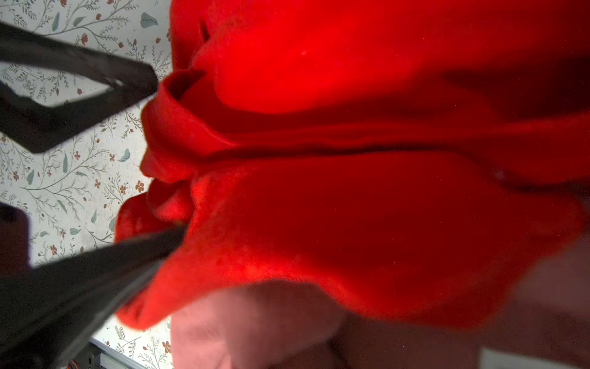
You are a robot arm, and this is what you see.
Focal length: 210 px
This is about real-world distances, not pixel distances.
what is distance between pixel (106, 151) and pixel (115, 340)
Round it. Say it as you would aloud.
Answer:
twenty-nine centimetres
Camera-to-pixel (93, 153) range? Round it. Say it as you would aloud.
Answer:
thirty-three centimetres
Pixel (123, 69) or pixel (283, 73): which one is farther away from the camera?
Answer:
pixel (123, 69)
How far is pixel (272, 81) to pixel (93, 153)? Round it. Say it as you would aloud.
Answer:
forty centimetres
I'd like the distance from the camera to pixel (106, 151). Round it. Say it as you would aloud.
Answer:
thirty-two centimetres
